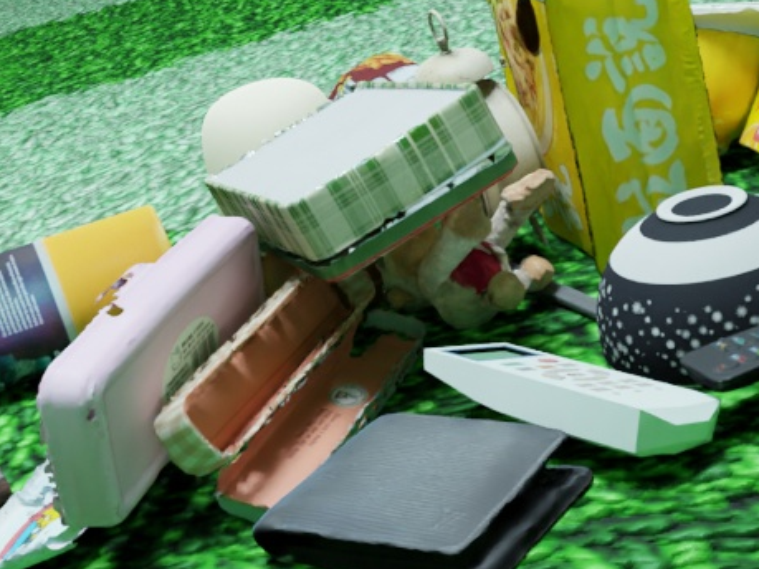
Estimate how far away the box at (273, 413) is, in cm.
71.4
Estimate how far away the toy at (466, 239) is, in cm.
80.6
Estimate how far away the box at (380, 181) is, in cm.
78.9
